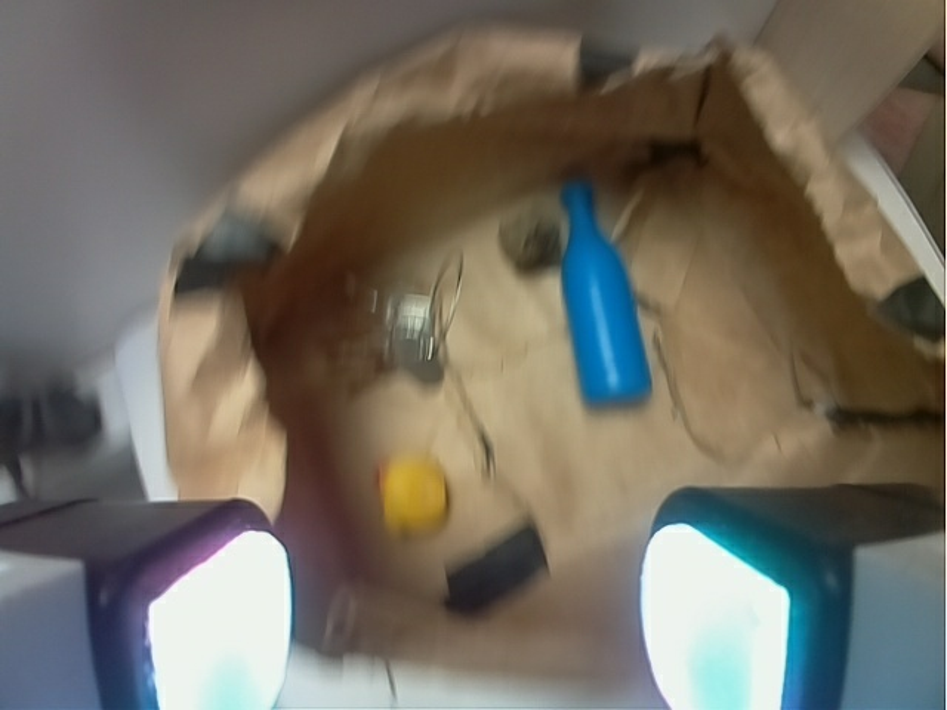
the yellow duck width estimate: 0.030 meters
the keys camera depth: 0.251 meters
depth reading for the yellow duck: 0.218 meters
